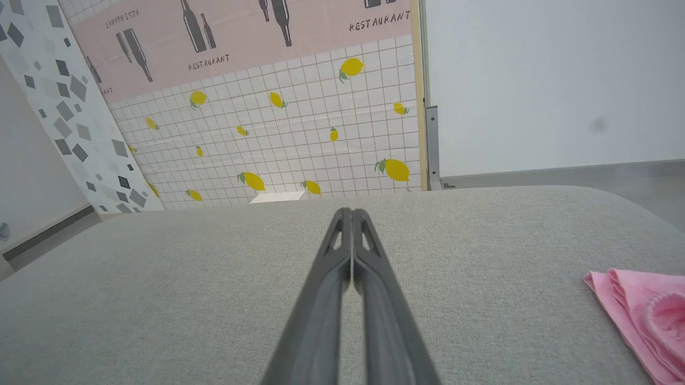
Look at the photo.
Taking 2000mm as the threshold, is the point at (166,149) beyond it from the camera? no
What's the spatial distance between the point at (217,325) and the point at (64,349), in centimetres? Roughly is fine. 17cm
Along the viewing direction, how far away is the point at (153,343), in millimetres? 245mm
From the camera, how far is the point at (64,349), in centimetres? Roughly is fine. 26cm
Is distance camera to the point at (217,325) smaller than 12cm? no
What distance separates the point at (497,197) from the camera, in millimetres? 373mm
